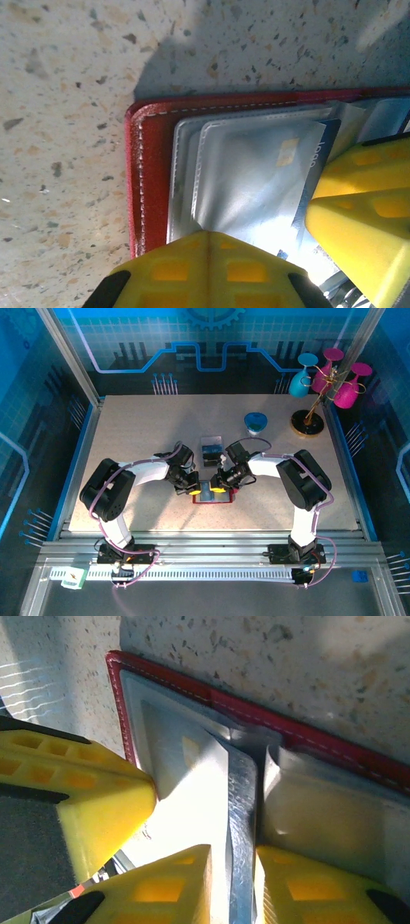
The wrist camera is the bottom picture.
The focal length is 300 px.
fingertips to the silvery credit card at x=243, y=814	1.7 centimetres
